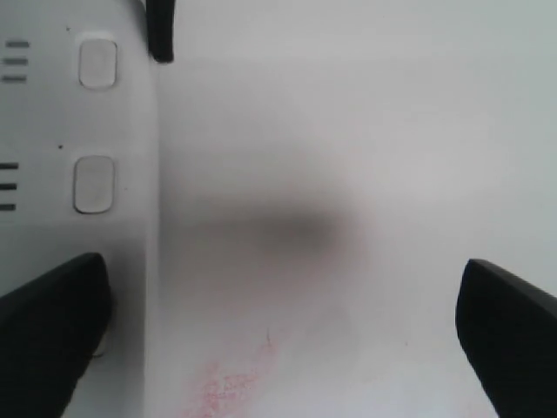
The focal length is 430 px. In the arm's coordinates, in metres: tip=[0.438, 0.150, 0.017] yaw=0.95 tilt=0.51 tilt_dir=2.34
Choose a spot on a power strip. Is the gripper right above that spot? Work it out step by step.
Power strip: pixel (70, 131)
Spot straight below the gripper: (271, 302)
Error right in the picture: about -0.062 m
Error up in the picture: about 0.050 m
Picture right, in the arm's axes = (cos(yaw), sin(yaw)) = (cos(0.95), sin(0.95)) = (0.582, 0.813)
Picture up, in the arm's axes = (-sin(yaw), cos(yaw)) = (-0.813, 0.582)
Move = error right * picture right + error up * picture up = -0.062 * (0.582, 0.813) + 0.050 * (-0.813, 0.582) = (-0.077, -0.021) m
New position = tip + move = (0.438, 0.150) + (-0.077, -0.021) = (0.361, 0.129) m
Distance to move = sqrt((-0.077)^2 + (-0.021)^2) = 0.080 m
Lined up (within 0.02 m)? 0.080 >= 0.02, so no
